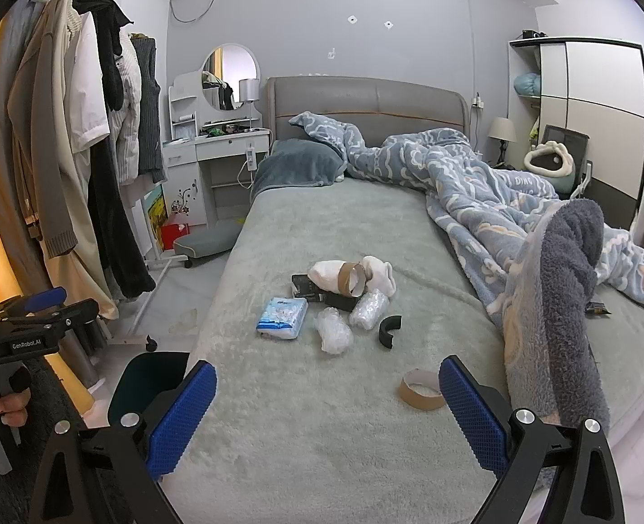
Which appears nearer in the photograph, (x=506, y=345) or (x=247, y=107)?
(x=506, y=345)

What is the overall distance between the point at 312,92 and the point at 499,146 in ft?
5.776

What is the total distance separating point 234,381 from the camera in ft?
0.963

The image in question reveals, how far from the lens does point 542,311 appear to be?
0.200 metres

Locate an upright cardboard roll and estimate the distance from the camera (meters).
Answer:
(352, 279), 0.394 meters

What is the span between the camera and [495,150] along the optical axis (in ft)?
6.813

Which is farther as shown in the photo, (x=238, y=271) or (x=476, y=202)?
(x=476, y=202)

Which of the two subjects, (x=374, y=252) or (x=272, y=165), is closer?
(x=374, y=252)

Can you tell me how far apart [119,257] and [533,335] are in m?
0.933

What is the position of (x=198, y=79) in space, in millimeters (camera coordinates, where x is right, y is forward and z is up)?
(-910, 1572, 1354)

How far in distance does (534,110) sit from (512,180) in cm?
189.7

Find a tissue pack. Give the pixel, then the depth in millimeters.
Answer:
(282, 317), 371 millimeters

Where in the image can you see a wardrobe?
[594, 110]

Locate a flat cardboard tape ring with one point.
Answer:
(421, 389)

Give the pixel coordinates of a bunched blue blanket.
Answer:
(553, 255)

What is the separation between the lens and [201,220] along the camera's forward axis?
1.818 meters

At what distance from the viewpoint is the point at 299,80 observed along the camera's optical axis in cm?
166.9

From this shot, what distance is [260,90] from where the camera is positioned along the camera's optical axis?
5.500 ft

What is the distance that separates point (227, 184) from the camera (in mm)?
1902

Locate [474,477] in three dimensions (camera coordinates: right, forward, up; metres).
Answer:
(0.140, 0.167, -0.194)

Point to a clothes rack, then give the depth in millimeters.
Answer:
(163, 285), 1298 millimeters

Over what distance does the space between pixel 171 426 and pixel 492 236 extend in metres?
0.569

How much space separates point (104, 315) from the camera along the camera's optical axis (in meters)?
0.623
